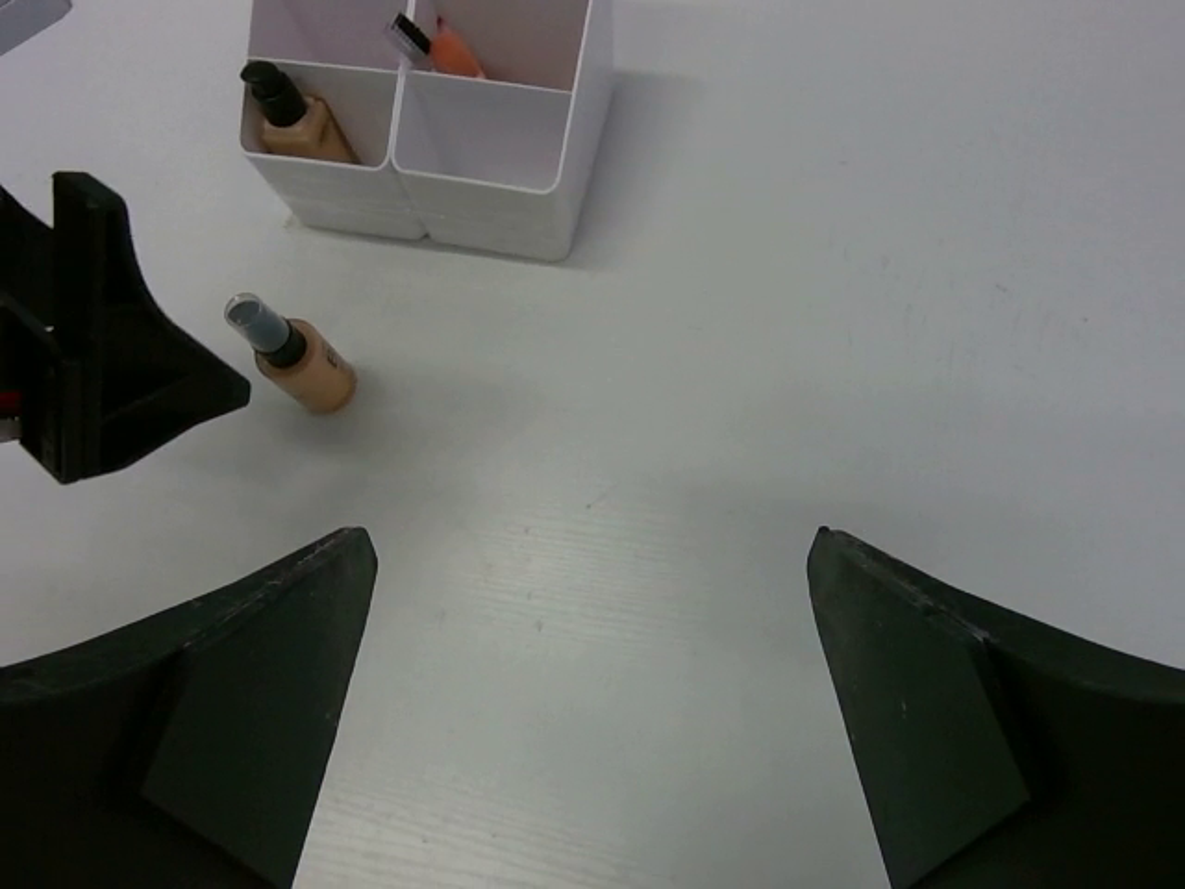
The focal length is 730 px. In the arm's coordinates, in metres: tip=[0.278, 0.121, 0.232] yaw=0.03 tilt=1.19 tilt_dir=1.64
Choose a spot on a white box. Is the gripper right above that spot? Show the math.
White box: pixel (491, 186)
Where the gripper would land: (634, 632)
Gap right in the picture ≈ -0.068 m
Gap up in the picture ≈ 0.223 m
Picture right, in the arm's axes = (cos(yaw), sin(yaw)) = (cos(0.03), sin(0.03)) = (1.000, 0.030)
Picture up, in the arm's axes = (-sin(yaw), cos(yaw)) = (-0.030, 1.000)
Move = gap right · picture right + gap up · picture up = -0.068 · (1.000, 0.030) + 0.223 · (-0.030, 1.000) = (-0.075, 0.221) m
New position = tip + move = (0.278, 0.121) + (-0.075, 0.221) = (0.203, 0.342) m
Distance to move = √((-0.075)² + 0.221²) = 0.233 m
Lined up (within 0.02 m)? 0.233 ≥ 0.02, so no
